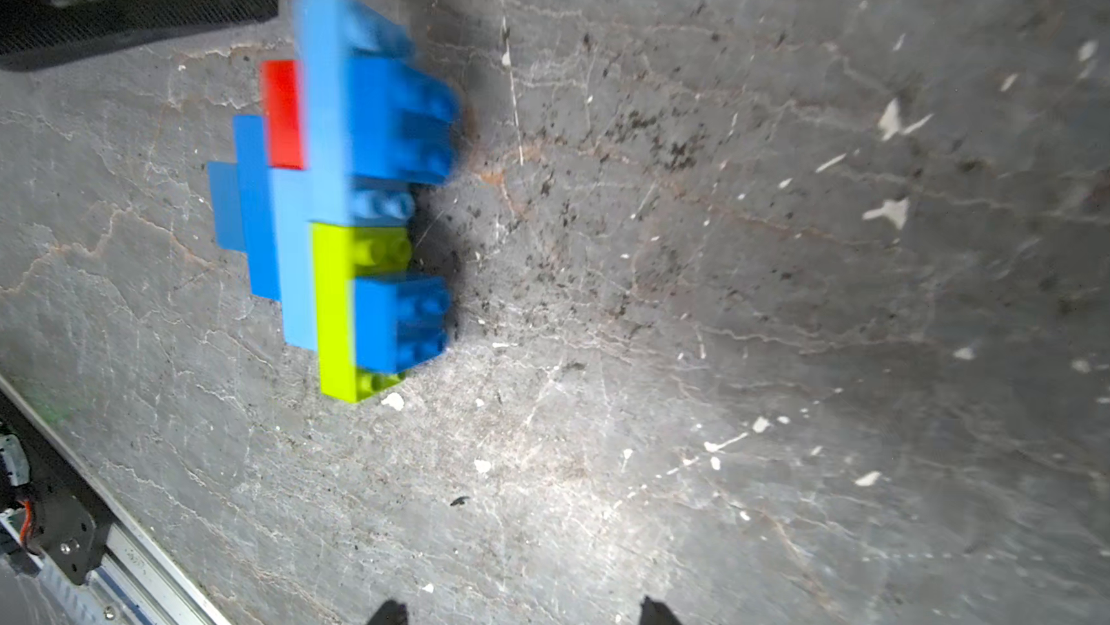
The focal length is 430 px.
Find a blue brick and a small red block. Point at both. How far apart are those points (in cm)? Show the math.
Blue brick: at (402, 302), depth ≈ 15.2 cm
Small red block: at (281, 98), depth ≈ 14.3 cm
Offset in the image plane ≈ 7.1 cm
Depth offset = 15.2 - 14.3 = 0.9 cm
Total distance = sqrt(offset in the image plane^2 + depth offset^2) = sqrt(7.1^2 + 0.9^2) = 7.2 cm
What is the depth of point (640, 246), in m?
0.159
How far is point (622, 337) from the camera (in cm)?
16.6
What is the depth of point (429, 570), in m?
0.217
